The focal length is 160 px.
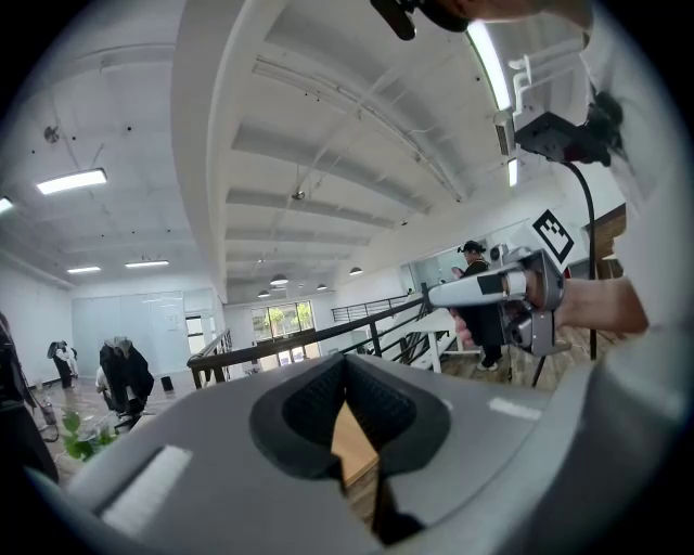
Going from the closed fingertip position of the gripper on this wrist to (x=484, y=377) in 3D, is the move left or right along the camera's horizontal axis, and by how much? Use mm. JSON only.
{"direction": "right", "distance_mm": 1483}

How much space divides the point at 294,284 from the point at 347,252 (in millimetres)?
2859

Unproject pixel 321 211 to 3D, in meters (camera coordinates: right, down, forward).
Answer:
(-0.641, -1.706, 4.055)

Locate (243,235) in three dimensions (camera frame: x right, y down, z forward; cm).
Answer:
(-289.7, -117.6, 410.2)

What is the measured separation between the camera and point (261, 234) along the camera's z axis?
4426 mm

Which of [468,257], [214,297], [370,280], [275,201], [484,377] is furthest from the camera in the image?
[370,280]

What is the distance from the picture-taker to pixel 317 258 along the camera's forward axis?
265.21 inches

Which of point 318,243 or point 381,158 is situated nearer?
point 381,158

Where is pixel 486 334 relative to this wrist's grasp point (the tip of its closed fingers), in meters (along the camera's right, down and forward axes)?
(0.170, 0.019, 0.054)

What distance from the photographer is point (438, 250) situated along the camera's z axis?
16.380 feet

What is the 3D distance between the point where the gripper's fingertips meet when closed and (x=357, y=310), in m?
7.403

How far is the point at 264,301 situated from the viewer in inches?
271.70

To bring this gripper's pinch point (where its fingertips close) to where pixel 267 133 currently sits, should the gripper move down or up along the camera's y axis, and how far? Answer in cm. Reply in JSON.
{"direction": "up", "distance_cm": 209.0}

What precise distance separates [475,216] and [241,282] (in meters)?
9.070

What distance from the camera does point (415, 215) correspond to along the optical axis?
531.3 centimetres

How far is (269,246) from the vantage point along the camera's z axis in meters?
5.223

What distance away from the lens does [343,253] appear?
718.6cm

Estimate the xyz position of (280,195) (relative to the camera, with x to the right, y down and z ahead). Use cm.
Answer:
(-145.3, -180.7, 324.8)

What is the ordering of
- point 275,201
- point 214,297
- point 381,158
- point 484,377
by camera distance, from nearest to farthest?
point 484,377, point 381,158, point 275,201, point 214,297

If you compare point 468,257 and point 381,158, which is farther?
point 381,158

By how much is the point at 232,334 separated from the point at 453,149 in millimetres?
9345

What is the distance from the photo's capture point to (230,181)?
2402 mm

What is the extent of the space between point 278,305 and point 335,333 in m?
6.623

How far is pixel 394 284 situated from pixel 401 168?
429.7 centimetres

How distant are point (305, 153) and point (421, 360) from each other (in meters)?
3.673

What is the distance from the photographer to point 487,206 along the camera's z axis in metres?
3.649

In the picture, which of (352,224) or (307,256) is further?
(307,256)
